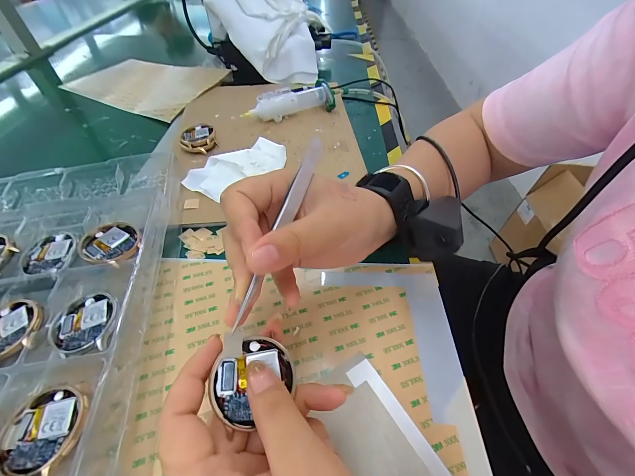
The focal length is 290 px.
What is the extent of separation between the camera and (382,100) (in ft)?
1.611

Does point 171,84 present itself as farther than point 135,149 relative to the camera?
Yes

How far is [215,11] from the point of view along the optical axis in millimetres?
502

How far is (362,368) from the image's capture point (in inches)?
8.39

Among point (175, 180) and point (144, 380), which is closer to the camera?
point (144, 380)

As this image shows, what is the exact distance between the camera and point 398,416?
195 mm

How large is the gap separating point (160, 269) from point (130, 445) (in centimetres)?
13.7

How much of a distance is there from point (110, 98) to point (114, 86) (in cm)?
4.2

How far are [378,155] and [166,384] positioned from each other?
348 mm

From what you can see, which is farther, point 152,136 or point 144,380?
point 152,136

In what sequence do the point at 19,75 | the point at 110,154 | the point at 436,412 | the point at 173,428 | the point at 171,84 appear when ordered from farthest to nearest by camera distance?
the point at 19,75 → the point at 171,84 → the point at 110,154 → the point at 436,412 → the point at 173,428

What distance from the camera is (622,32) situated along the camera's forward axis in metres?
0.193

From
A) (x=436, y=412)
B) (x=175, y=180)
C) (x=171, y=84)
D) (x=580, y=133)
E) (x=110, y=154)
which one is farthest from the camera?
(x=171, y=84)

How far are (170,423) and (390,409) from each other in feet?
0.460

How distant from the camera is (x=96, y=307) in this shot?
0.211 metres

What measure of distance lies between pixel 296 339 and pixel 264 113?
0.328 metres

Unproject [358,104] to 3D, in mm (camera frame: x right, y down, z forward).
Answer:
(70, -227, 489)

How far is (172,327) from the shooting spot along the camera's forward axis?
0.767 ft

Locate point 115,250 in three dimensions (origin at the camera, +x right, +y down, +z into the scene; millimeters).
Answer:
(-170, 11, 241)

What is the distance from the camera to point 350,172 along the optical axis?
35.3 centimetres

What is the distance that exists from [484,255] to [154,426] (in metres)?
1.339

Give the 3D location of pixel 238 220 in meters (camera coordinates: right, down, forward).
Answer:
(-0.043, -0.009, 0.157)

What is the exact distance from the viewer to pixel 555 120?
0.232 metres
